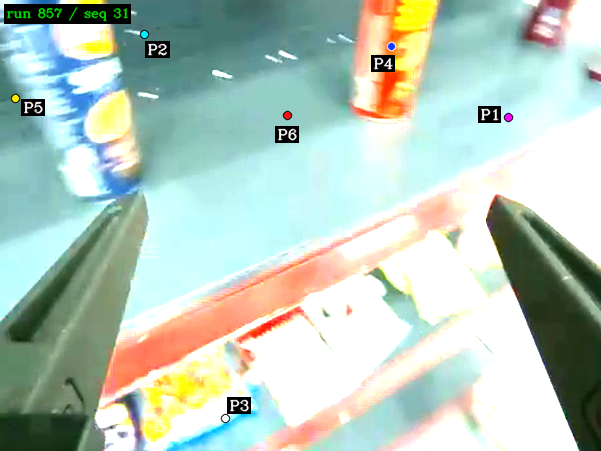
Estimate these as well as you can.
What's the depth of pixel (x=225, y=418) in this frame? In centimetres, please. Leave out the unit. 64.0
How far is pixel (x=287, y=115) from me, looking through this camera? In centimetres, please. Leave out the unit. 51.7
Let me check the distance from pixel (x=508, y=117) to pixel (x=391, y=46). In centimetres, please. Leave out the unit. 16.6
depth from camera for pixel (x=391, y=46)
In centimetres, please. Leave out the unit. 44.7
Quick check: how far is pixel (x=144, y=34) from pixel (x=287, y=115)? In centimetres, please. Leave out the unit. 18.2
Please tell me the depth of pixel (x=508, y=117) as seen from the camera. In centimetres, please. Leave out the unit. 50.6
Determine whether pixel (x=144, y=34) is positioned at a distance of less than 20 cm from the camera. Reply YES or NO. NO
